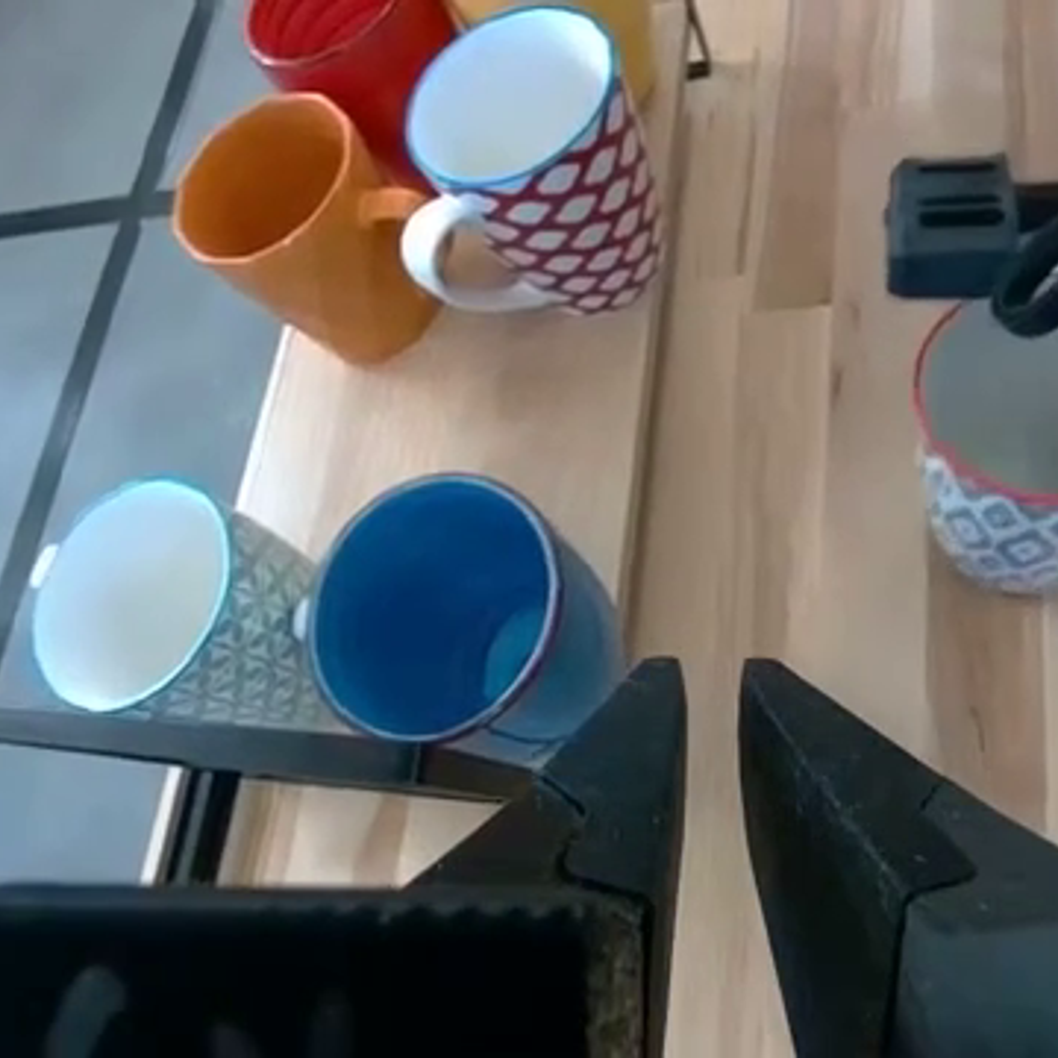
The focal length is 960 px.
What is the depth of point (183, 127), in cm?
206.1
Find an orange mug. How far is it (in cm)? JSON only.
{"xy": [257, 210], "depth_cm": 42.5}
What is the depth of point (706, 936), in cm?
37.0
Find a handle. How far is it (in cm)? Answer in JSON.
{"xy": [445, 216], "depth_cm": 35.4}
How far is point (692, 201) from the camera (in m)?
0.50
